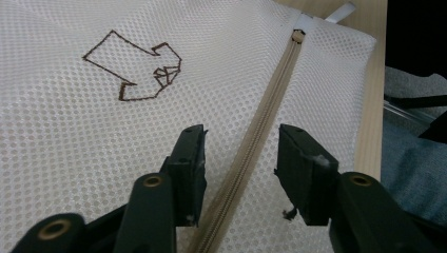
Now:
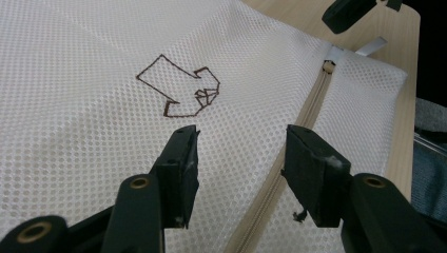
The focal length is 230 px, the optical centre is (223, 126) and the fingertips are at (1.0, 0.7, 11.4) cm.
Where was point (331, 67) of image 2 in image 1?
[301, 36]
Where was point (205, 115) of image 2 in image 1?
[165, 96]
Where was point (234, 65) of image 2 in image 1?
[197, 39]
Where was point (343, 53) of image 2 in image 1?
[312, 21]
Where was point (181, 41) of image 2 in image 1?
[135, 14]
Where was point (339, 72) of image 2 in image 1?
[309, 41]
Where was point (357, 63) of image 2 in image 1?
[327, 31]
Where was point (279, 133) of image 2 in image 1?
[246, 109]
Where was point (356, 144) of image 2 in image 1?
[327, 116]
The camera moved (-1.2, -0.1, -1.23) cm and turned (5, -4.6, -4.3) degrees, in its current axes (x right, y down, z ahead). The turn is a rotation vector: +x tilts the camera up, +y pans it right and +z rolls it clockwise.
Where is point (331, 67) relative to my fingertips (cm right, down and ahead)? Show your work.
In image 1: (301, 36)
Lens distortion: small
Corrected for the turn = (301, 36) rotated by (-5, 4.6, 4.3) degrees = (325, 63)
Shift in x = 325 - 331 = -6 px, too small to triangulate
Depth ≈ 22.8 cm
Right of the camera = (x - centre x) * depth / focal length = (331 - 223) * 22.8 / 230 = 10.7 cm
Down from the camera = (y - centre y) * depth / focal length = (67 - 126) * 22.8 / 230 = -5.8 cm
From the fingertips = (right, down, depth) - fingertips = (10.7, -5.8, 22.8) - (1.0, 0.7, 11.4) = (9.7, -6.5, 11.4) cm
Between the fingers? no
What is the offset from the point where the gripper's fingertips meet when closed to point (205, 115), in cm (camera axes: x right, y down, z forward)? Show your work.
In image 1: (165, 96)
Lens distortion: small
Corrected for the turn = (165, 96) rotated by (-5, 4.6, 4.3) degrees = (186, 113)
Shift in x = 186 - 205 = -19 px
Pixels from centre = 186 - 223 = -37 px
Depth = (focal length * move right - pixels from centre * move ahead) / shift = (230 * (-1.2) - (-37) * (-1.23)) / (-19) = (-276 - 45.51) / (-19) = -321.51 / (-19) = 16.9 cm
Right of the camera = (x - centre x) * depth / focal length = (205 - 223) * 16.9 / 230 = -1.3 cm
Down from the camera = (y - centre y) * depth / focal length = (115 - 126) * 16.9 / 230 = -0.8 cm
From the fingertips = (right, down, depth) - fingertips = (-1.3, -0.8, 16.9) - (1.0, 0.7, 11.4) = (-2.3, -1.5, 5.5) cm
Between the fingers? no
